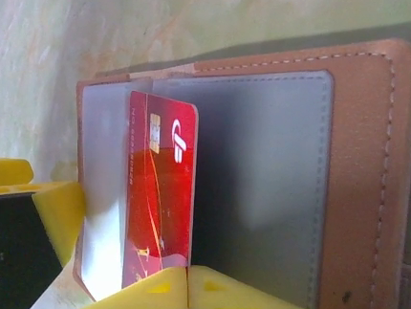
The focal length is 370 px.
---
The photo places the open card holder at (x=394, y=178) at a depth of 72 millimetres.
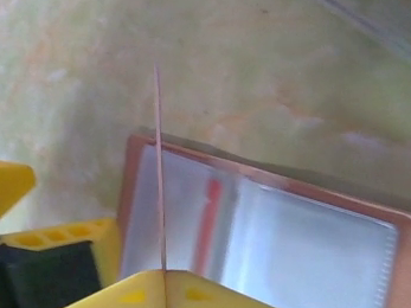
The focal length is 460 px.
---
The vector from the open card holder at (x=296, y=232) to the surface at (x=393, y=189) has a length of 38 millimetres.
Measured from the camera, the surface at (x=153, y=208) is 240 millimetres away.
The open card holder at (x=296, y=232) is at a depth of 179 millimetres.
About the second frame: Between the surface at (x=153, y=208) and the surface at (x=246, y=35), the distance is 99 millimetres.
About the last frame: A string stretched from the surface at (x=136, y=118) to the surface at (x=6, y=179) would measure 96 millimetres.
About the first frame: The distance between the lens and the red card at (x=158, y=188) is 113 millimetres.
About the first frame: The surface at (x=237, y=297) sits 75 millimetres from the camera.
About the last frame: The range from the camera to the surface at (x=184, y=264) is 216 millimetres.
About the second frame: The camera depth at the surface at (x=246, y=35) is 209 millimetres.
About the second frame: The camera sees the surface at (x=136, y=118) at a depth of 260 millimetres.
